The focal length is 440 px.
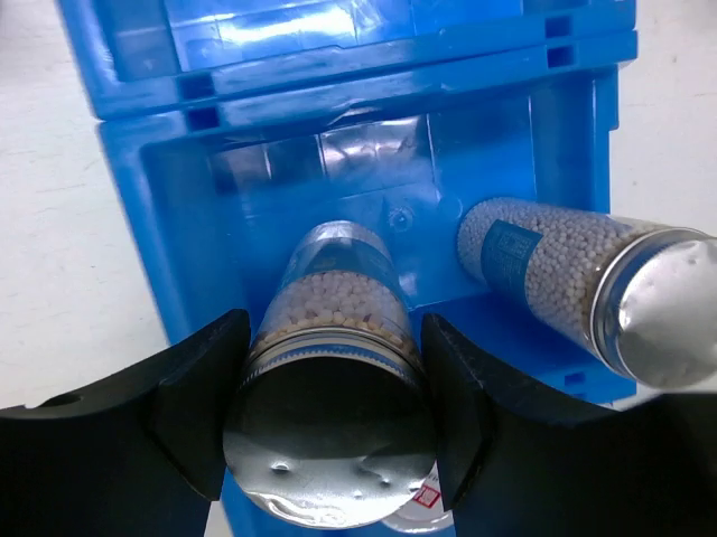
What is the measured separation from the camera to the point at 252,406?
10.5cm

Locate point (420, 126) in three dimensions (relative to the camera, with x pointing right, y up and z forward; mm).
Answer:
(43, 90, 270)

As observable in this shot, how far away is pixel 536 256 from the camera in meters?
0.202

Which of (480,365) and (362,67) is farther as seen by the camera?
(362,67)

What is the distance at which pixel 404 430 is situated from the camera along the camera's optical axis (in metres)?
0.107

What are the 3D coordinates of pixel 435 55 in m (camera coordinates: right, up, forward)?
(0.031, 0.080, 0.161)

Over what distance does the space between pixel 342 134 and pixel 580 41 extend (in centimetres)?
13.7

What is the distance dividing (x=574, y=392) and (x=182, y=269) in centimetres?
18.5

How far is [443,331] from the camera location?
0.397ft

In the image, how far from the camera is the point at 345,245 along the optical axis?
20.2 centimetres

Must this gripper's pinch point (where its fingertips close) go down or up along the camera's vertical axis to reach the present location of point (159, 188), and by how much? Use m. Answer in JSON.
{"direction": "up", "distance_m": 0.049}

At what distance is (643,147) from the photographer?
297 mm

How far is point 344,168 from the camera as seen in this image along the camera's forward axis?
272mm

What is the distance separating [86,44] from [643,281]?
20.3 centimetres

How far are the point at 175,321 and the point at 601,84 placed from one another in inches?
9.32

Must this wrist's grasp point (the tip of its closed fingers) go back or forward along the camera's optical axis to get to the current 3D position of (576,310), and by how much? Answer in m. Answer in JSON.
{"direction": "forward", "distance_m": 0.022}

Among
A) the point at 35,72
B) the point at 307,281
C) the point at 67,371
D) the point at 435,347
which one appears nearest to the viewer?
the point at 435,347

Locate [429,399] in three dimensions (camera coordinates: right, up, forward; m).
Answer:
(0.021, -0.033, 0.113)

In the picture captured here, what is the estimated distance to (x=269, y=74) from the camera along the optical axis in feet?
0.508

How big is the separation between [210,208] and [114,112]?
92 millimetres

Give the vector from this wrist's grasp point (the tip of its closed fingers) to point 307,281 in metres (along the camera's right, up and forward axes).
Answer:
(-0.009, 0.014, 0.002)

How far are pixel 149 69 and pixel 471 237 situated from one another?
19.3 cm

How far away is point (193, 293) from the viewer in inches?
7.23

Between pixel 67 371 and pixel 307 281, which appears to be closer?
pixel 307 281

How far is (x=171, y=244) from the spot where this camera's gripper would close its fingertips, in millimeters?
73

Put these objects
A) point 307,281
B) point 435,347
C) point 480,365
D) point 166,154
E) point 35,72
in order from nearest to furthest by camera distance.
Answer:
point 480,365, point 435,347, point 307,281, point 166,154, point 35,72

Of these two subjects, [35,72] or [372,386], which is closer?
[372,386]
